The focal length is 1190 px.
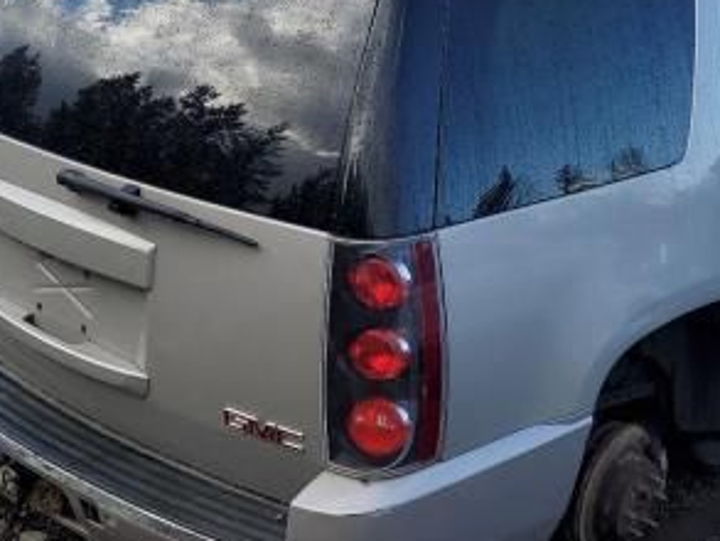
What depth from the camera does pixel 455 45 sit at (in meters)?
2.41

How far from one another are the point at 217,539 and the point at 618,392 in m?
1.11

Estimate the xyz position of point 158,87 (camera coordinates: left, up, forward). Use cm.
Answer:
(43, 40, 263)

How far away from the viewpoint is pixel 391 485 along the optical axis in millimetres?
2402

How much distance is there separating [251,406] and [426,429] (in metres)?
0.36

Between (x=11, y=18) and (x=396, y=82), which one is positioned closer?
(x=396, y=82)

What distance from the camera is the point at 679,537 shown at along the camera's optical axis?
11.9 ft

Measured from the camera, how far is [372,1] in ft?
7.77

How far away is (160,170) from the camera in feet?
8.41

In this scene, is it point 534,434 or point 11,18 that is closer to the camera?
point 534,434

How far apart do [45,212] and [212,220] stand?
21.2 inches

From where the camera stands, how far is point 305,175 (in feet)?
7.73

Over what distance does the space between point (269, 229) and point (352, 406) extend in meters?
0.38

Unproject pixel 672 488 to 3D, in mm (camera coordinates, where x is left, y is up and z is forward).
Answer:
(-1033, -721, 3908)

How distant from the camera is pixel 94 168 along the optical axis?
2.70m

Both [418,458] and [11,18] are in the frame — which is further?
[11,18]

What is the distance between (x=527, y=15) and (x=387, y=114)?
488 millimetres

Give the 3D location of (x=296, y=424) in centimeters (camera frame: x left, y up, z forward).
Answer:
(12, -30, 243)

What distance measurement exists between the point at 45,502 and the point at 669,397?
5.48 feet

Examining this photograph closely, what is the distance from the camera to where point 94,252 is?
269 cm

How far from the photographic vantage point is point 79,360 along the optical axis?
279 centimetres
